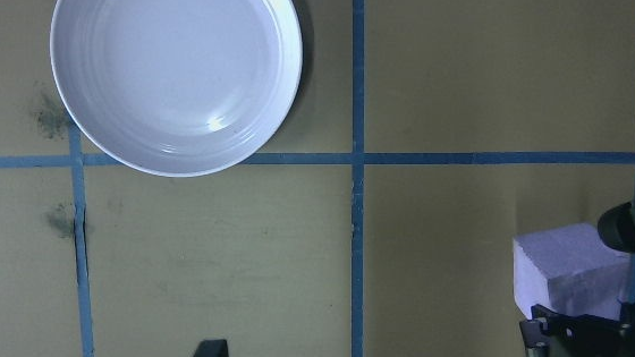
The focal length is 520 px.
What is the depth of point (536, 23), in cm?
42.9
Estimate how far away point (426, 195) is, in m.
0.447
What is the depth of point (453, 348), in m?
0.464
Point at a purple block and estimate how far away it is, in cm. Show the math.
Location: (566, 272)
Edge pixels: (513, 270), (628, 271)
Span in pixels = √((628 − 513)² + (271 − 270)²) = 115 px
Actual span ≈ 8.3 cm
Depth = focal length × actual span / span in pixels = 520 × 8.3 / 115 = 37.5 cm
